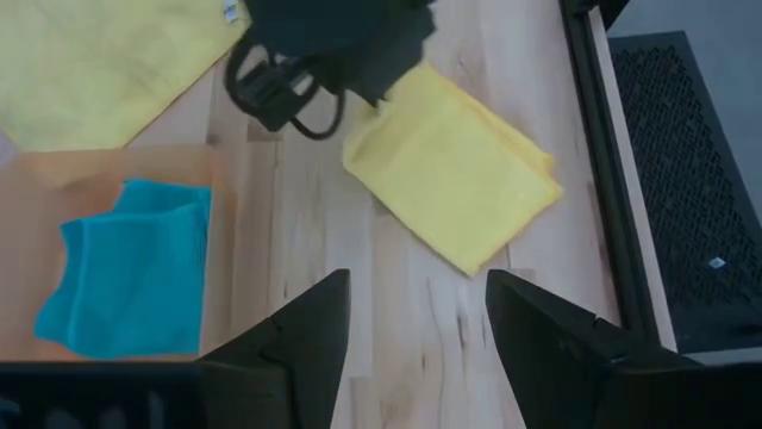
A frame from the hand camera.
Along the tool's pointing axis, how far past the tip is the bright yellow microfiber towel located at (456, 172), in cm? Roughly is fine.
29
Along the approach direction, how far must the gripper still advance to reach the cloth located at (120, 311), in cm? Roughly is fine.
19
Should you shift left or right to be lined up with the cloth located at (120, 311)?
left
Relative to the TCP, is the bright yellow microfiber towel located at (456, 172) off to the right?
yes
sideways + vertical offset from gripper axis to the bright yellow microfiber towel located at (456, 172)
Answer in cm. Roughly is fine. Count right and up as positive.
[6, -4]
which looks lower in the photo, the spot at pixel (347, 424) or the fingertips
the spot at pixel (347, 424)
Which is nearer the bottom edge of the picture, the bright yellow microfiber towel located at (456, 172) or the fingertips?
the fingertips
